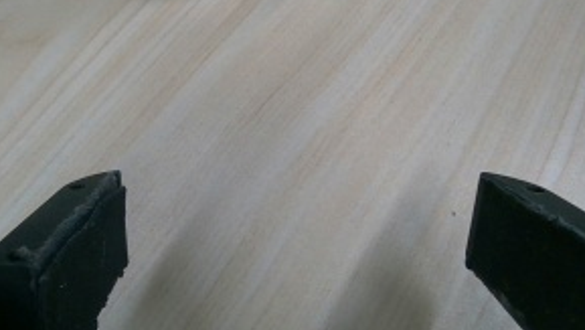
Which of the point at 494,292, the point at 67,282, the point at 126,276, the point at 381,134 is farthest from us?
the point at 381,134

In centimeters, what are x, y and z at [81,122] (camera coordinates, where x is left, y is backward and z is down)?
(6.5, -13.0, -1.3)

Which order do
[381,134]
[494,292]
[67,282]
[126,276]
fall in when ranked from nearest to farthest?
1. [67,282]
2. [494,292]
3. [126,276]
4. [381,134]

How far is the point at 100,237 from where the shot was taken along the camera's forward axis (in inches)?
2.99

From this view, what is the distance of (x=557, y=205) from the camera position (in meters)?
0.081

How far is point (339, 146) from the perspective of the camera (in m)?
0.134

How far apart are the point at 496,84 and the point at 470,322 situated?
7.6 centimetres

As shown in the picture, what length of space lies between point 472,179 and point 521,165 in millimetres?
16

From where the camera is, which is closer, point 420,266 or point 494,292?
point 494,292

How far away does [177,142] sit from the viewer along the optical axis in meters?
0.130

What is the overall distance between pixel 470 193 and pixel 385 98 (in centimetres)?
3.8

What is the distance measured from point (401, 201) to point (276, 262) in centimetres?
4.0

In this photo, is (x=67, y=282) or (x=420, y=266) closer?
(x=67, y=282)

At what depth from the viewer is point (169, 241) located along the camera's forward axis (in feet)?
0.388

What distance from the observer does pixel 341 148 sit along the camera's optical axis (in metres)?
0.133

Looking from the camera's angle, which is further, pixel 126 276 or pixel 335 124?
pixel 335 124

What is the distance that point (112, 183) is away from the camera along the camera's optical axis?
83 mm

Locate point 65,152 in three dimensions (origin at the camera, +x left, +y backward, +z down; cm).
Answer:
(6.8, -12.6, -0.4)

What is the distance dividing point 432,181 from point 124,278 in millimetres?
90

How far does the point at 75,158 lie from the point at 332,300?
0.084m

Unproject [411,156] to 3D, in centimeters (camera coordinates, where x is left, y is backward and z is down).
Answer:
(-3.5, -13.4, -0.2)

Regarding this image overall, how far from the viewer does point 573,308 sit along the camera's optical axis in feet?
0.240

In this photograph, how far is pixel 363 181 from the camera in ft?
0.425
